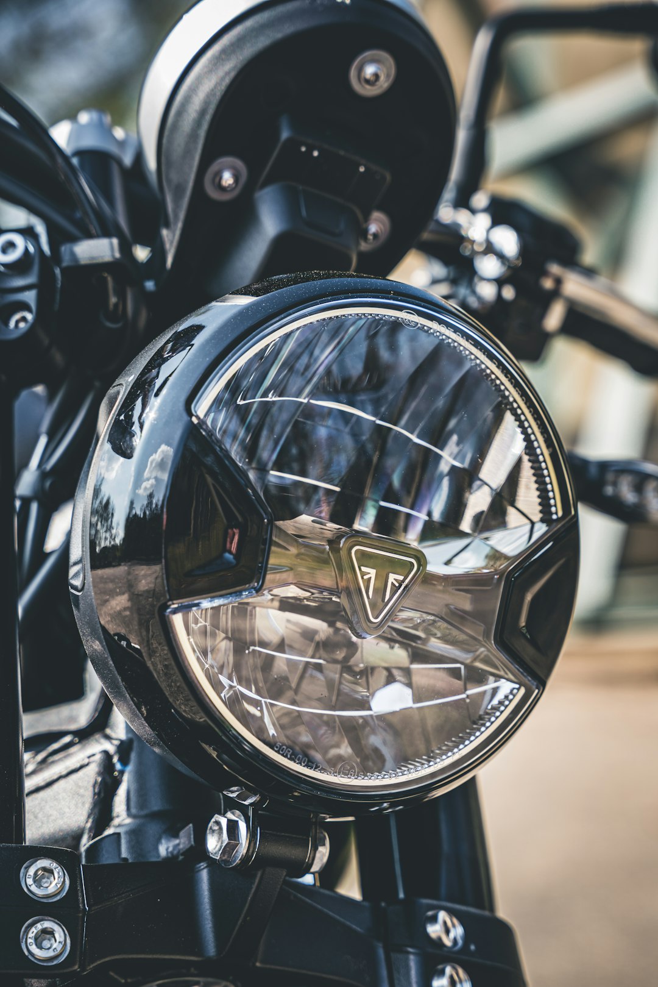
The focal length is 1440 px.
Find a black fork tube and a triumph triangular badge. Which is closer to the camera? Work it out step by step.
Black fork tube: pixel (428, 852), depth ≈ 57.4 cm
Triumph triangular badge: pixel (377, 580), depth ≈ 45.8 cm
Compare the depths: 45.8 < 57.4
Closer to the camera: triumph triangular badge
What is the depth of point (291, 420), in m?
0.456
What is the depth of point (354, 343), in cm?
47.0
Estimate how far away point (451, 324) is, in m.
0.483
